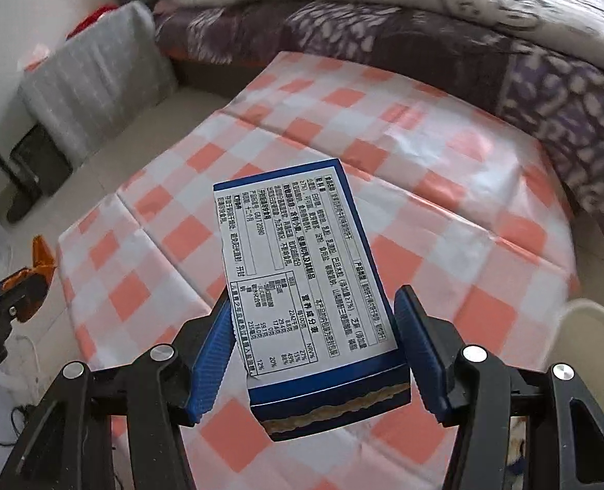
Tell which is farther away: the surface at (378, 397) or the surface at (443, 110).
I think the surface at (443, 110).

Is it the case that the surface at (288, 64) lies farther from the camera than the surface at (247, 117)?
yes

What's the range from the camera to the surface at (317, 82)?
The depth is 541 mm.

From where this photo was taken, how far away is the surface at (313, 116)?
Estimated at 472 mm.

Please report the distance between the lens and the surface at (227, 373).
Somewhere near 290 mm.

